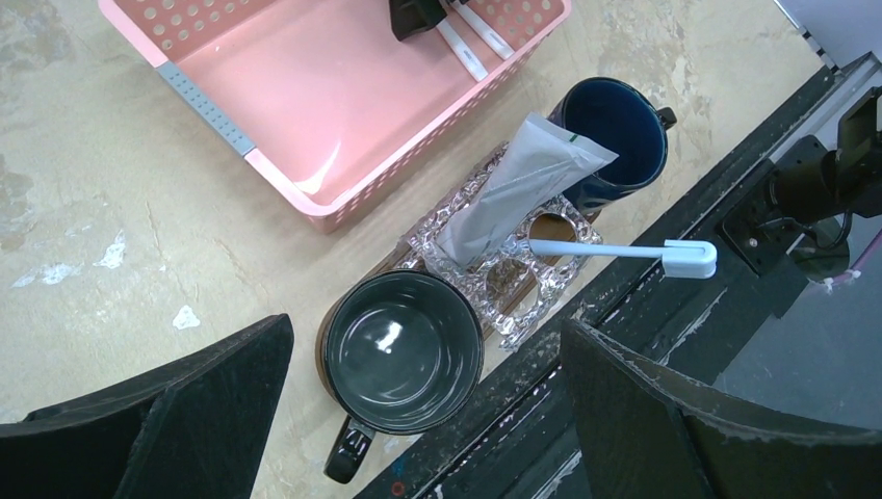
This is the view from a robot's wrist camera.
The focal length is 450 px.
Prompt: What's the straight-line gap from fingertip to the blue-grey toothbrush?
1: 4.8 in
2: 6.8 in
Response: 2

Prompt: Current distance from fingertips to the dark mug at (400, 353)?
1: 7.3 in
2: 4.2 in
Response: 1

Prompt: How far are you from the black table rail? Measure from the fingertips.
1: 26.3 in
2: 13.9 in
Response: 2

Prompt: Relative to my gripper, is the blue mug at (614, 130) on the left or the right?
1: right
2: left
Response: 1

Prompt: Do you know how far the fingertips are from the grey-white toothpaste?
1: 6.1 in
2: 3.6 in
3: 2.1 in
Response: 2

